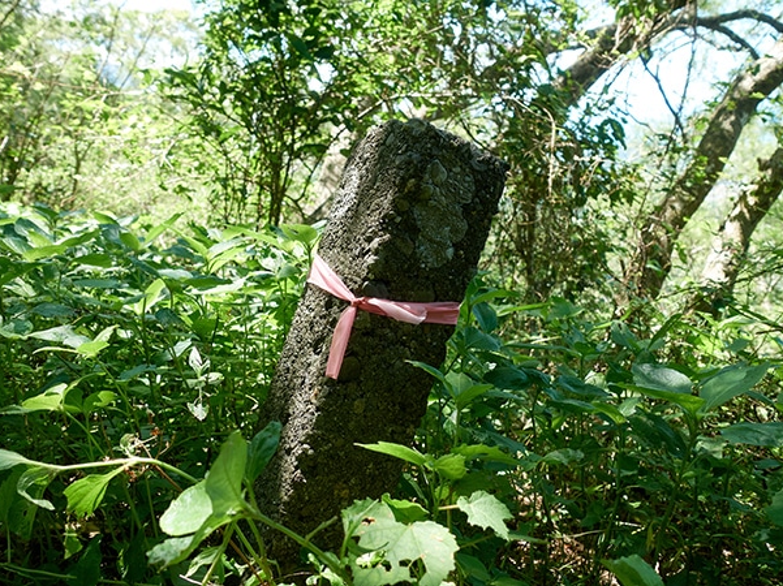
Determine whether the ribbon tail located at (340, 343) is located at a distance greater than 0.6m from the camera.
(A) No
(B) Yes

(B) Yes

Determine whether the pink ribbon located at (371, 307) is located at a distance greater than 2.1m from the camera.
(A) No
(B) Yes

(A) No

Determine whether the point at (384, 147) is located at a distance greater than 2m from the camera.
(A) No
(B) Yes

(A) No

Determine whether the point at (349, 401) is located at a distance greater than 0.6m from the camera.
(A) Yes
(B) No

(A) Yes

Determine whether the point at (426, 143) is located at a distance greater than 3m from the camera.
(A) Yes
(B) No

(B) No

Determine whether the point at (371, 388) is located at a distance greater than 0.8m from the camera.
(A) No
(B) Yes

(B) Yes

